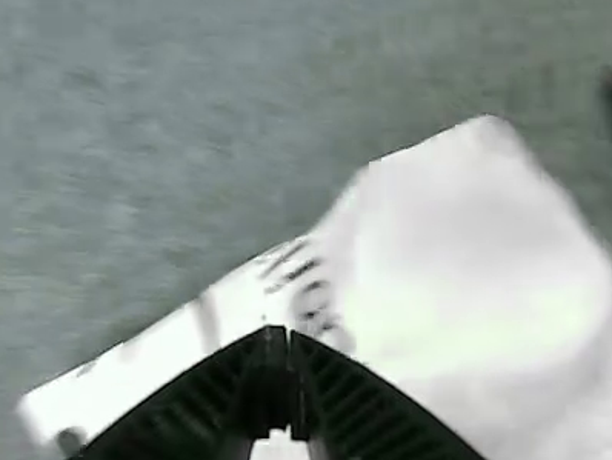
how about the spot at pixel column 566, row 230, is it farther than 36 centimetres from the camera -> No.
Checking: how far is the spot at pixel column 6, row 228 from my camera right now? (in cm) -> 21.9
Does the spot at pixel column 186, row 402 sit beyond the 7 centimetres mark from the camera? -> Yes.
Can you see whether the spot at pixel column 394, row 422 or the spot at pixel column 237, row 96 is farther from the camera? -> spot at pixel column 237, row 96
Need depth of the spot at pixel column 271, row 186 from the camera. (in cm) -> 22.7
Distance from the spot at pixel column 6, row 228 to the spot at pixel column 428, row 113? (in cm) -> 13.9
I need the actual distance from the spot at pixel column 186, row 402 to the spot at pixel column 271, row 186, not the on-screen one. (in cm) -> 13.0
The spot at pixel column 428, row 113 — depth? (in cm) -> 23.2
